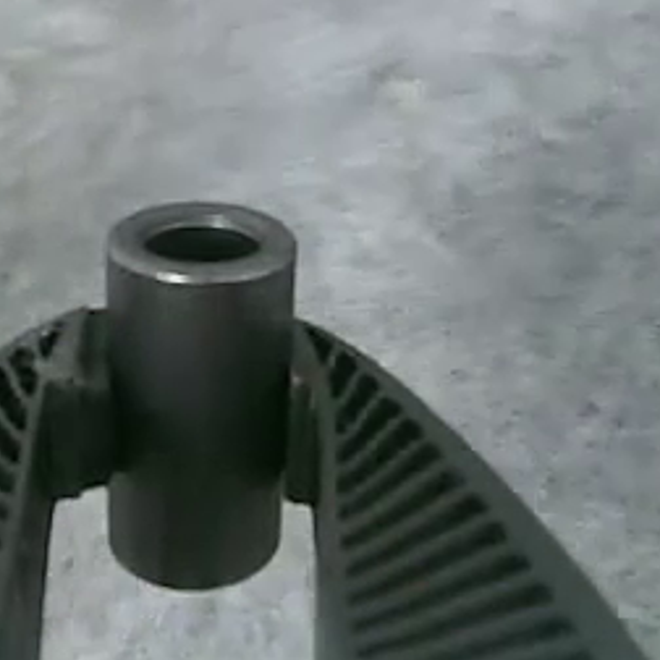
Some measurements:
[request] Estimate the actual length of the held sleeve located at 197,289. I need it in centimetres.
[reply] 4.2 cm
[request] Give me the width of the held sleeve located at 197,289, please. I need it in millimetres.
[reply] 17 mm
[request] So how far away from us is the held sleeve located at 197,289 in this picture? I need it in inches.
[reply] 4.6 in
